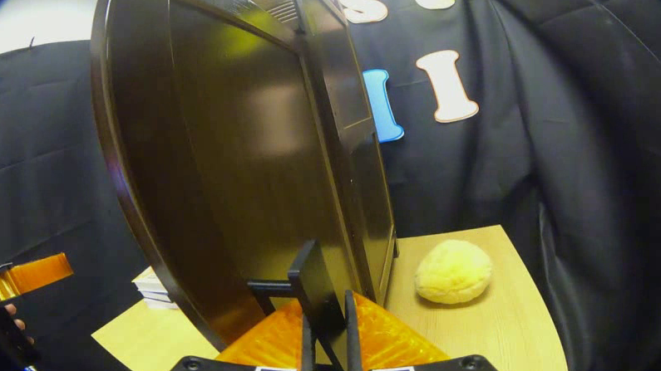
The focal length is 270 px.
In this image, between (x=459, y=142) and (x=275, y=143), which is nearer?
(x=275, y=143)

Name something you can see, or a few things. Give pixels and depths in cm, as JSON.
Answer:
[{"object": "table", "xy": [505, 326], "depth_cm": 22.2}]

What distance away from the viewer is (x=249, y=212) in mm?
123

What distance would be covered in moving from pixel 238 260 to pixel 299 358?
0.056m

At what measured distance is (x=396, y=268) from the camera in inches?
17.41

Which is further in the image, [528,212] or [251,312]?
[528,212]

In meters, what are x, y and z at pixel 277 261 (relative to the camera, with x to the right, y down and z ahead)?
(-0.029, 0.047, 0.136)

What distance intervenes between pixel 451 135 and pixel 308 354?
626 mm

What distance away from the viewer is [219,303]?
9.3cm

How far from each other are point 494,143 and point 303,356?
639 mm

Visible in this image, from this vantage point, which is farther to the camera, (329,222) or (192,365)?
(329,222)

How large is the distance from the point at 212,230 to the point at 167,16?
4.20 inches

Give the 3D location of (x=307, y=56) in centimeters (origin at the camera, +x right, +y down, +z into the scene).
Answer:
(-2.1, -12.8, 20.7)

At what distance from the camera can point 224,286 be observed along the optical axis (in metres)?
0.098

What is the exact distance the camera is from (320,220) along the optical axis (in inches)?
7.75

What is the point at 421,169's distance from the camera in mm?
636

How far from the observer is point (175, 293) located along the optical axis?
0.271 ft

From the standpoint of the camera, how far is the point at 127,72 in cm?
6.2
